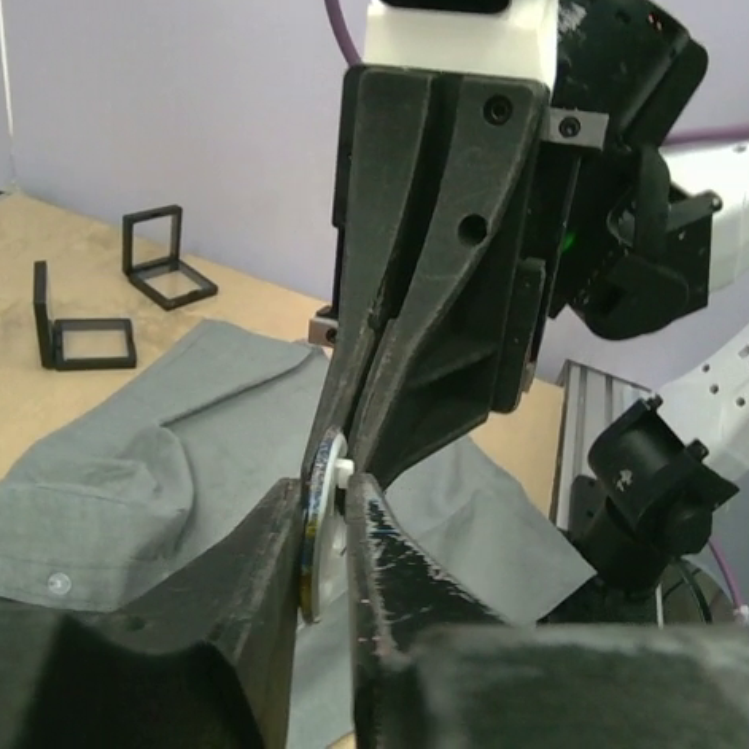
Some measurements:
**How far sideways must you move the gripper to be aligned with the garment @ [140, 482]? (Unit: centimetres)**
15 left

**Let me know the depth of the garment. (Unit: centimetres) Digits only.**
50

